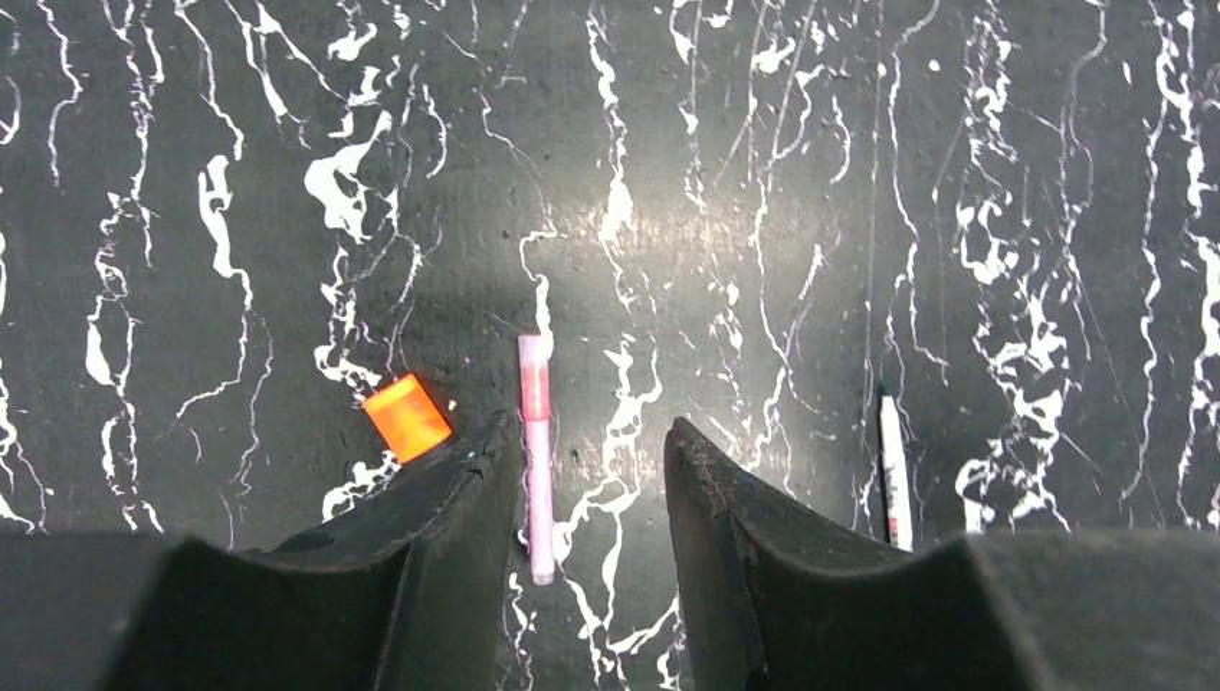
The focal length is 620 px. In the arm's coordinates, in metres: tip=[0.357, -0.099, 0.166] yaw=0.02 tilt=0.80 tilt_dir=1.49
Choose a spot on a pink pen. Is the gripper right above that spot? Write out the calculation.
Pink pen: pixel (535, 446)
Going straight down, the gripper lands at: (559, 362)
Gap right in the picture ~ -0.011 m
Gap up in the picture ~ -0.039 m
Picture right, in the arm's axes = (cos(yaw), sin(yaw)) = (cos(0.02), sin(0.02)) = (1.000, 0.020)
Picture up, in the arm's axes = (-sin(yaw), cos(yaw)) = (-0.020, 1.000)
Move = gap right * picture right + gap up * picture up = -0.011 * (1.000, 0.020) + (-0.039) * (-0.020, 1.000) = (-0.010, -0.039) m
Target = tip + move = (0.357, -0.099) + (-0.010, -0.039) = (0.347, -0.138) m
Distance to move = sqrt((-0.010)**2 + (-0.039)**2) = 0.040 m
Lined up (within 0.02 m)? 0.040 >= 0.02, so no
